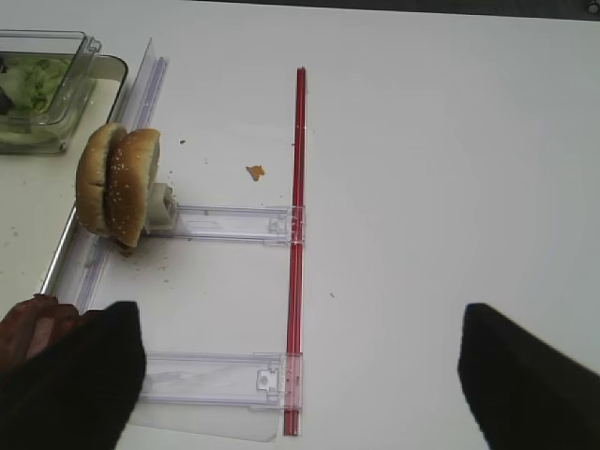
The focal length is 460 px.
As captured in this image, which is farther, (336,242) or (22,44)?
(22,44)

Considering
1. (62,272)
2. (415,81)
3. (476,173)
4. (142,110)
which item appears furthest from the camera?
(415,81)

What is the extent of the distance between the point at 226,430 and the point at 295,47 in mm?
441

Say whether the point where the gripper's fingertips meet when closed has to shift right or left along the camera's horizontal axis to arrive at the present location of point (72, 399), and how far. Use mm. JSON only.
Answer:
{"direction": "left", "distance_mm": 43}

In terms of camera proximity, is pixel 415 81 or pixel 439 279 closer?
pixel 439 279

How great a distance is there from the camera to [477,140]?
487 millimetres

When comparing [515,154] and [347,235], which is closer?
[347,235]

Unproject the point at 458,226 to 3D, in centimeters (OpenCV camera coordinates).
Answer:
(14.2, 1.4, 41.8)

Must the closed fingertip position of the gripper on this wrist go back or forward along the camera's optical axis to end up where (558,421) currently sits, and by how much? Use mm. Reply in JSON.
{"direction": "back", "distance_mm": 42}

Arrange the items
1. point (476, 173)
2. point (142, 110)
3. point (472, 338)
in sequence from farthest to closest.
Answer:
point (142, 110)
point (476, 173)
point (472, 338)

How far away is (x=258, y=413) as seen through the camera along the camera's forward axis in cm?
31.6

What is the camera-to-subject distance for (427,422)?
1.044 feet

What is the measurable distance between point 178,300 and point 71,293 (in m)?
0.083

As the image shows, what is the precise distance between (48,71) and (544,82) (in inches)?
21.98

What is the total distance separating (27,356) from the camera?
0.270m

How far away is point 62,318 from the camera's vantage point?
0.292 meters

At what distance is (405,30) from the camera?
1.986ft

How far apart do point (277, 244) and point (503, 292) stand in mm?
192

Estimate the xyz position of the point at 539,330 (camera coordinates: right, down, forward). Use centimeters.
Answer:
(18.6, 9.4, 36.2)

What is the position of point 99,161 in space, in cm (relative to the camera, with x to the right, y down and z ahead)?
(-14.2, -3.5, 32.3)

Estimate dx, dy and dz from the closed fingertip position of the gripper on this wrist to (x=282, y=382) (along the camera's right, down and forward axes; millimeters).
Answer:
(-14, 89, 210)

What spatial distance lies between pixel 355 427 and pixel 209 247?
0.183 metres

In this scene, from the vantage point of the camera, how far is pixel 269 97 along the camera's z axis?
51.4 cm

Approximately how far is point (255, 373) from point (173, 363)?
0.060m

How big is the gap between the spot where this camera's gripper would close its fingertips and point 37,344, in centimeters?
22.6

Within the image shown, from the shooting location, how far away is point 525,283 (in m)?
0.386

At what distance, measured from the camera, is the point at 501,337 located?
9.7cm
